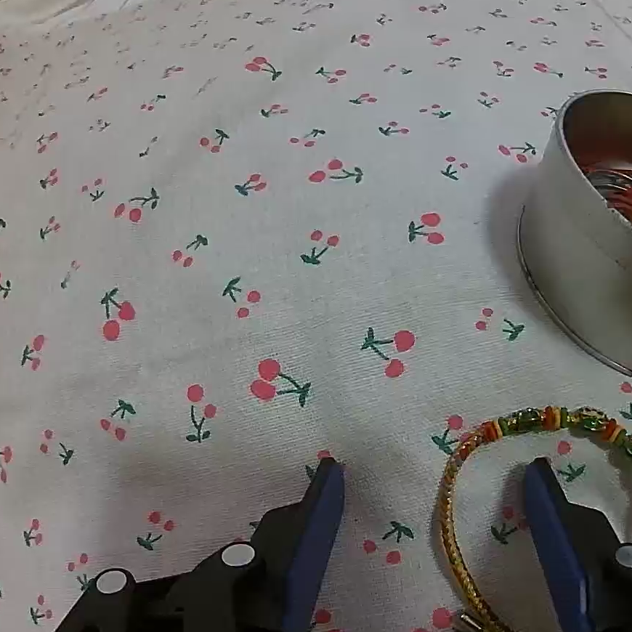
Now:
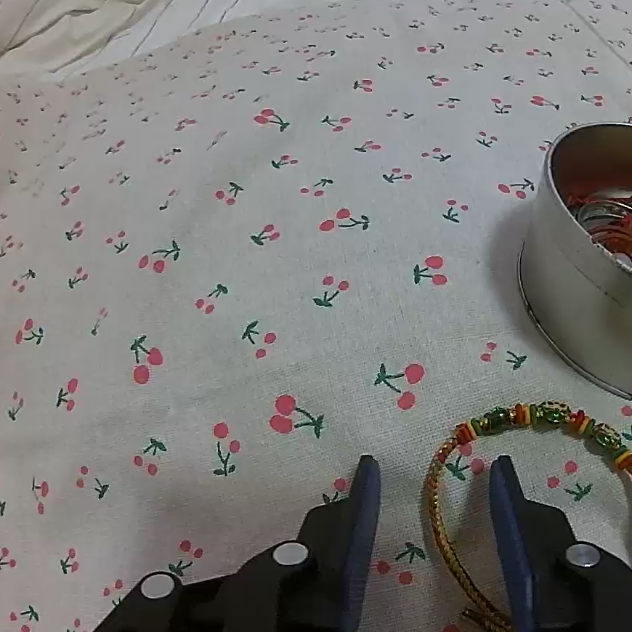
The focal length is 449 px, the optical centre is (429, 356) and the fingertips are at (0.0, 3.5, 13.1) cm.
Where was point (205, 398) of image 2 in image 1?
[180, 359]
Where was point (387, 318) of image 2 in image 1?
[377, 279]
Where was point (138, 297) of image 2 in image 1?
[112, 249]
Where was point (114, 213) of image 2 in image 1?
[92, 160]
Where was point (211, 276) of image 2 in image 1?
[191, 227]
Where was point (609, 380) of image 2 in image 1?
[610, 354]
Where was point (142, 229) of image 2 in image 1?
[120, 177]
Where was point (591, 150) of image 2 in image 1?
[599, 118]
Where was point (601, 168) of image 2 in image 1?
[605, 138]
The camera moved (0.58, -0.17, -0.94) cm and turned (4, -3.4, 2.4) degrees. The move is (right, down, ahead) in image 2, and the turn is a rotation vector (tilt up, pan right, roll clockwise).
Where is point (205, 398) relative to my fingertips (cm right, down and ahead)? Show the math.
In image 1: (180, 359)
Lens distortion: too large to triangulate
Estimated depth: about 13.8 cm
Right of the camera: about -7.6 cm
Down from the camera: about 1.4 cm
Offset = (right, down, depth) - fingertips = (-7.6, 1.4, 13.8) - (0.0, 3.5, 13.1) = (-7.6, -2.1, 0.7) cm
Would the fingertips close on that exact spot? no
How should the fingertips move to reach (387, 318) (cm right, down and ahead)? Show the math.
In image 1: (377, 279)
Lens distortion: small
With the camera's turn undone = (377, 279) rotated by (-4, 3.4, -2.4) degrees = (402, 313)
Parallax in x = 402 - 387 = 15 px
Pixels from centre = 402 - 429 = -27 px
Depth = (focal length * move right - pixels from centre * move ahead) / parallax = (449 * 0.58 - (-27) * (-0.94)) / 15 = (260.42 - 25.38) / 15 = 235.04 / 15 = 15.7 cm
Right of the camera = (x - centre x) * depth / focal length = (387 - 429) * 15.7 / 449 = -1.5 cm
Down from the camera = (y - centre y) * depth / focal length = (318 - 356) * 15.7 / 449 = -1.3 cm
Offset = (right, down, depth) - fingertips = (-1.5, -1.3, 15.7) - (0.0, 3.5, 13.1) = (-1.5, -4.8, 2.6) cm
Would the fingertips close on that exact spot? no
